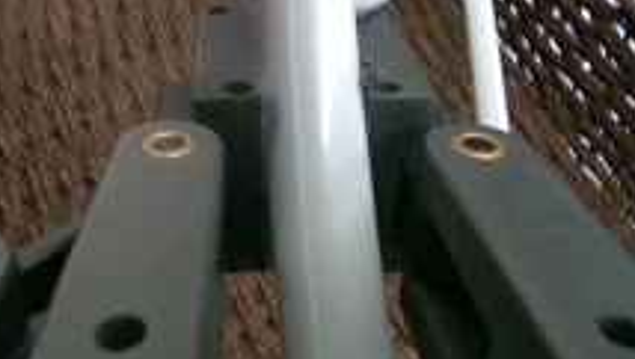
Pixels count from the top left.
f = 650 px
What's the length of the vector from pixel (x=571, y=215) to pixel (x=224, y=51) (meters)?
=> About 0.05m, straight-line.
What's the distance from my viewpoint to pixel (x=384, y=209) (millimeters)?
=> Its depth is about 95mm.
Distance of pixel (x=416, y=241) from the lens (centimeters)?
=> Roughly 9cm.
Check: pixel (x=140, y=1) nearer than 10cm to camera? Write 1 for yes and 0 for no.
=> 0
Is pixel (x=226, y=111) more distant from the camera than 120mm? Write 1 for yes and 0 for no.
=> 0
